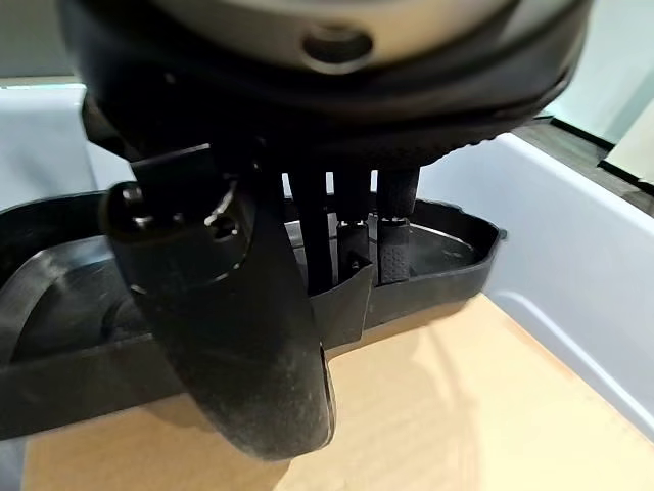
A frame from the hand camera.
is the surface at (x=458, y=108) closer than 3 centimetres to the camera
True or false? -> False
From the camera, how far is the surface at (x=133, y=292)? Round it. Tell me briefly. -> 6 centimetres, roughly.
Is the surface at (x=541, y=360) less than 30 centimetres away from where the picture was taken? True or false? -> True
quick check: the surface at (x=41, y=256) or the surface at (x=424, y=421) closer to cam? Tell me briefly. -> It's the surface at (x=424, y=421).
Of the two, the surface at (x=26, y=312) and the surface at (x=524, y=332), which is closest to the camera? Tell me briefly. -> I'd say the surface at (x=26, y=312).
